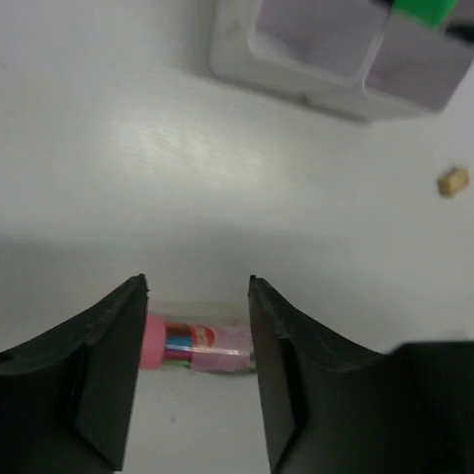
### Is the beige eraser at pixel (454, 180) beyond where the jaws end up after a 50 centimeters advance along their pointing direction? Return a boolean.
false

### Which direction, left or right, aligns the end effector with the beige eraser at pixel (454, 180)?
right

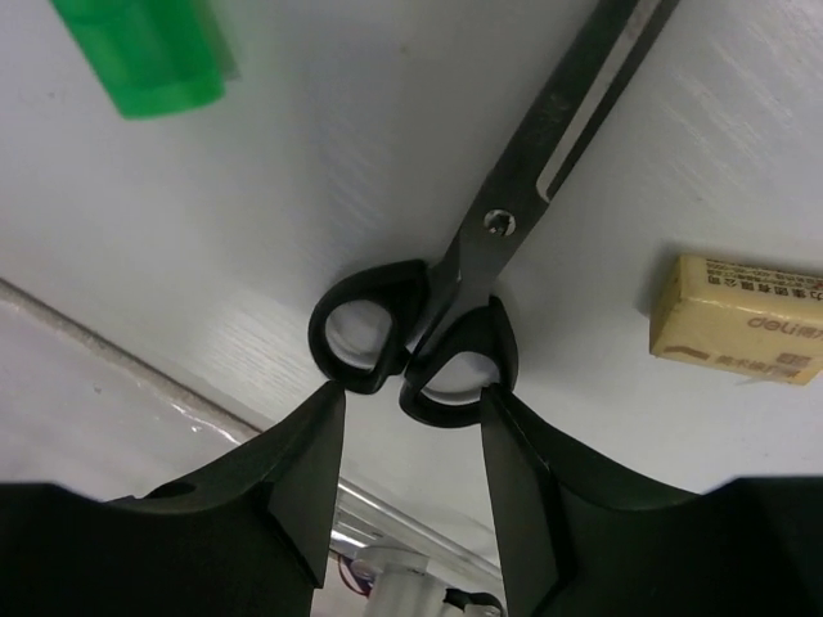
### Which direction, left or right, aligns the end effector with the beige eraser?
right

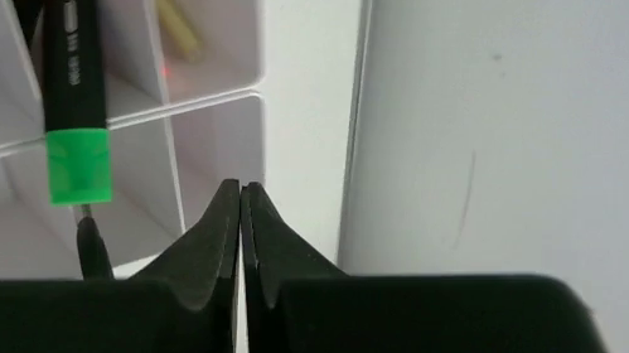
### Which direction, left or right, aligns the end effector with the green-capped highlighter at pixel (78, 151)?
left

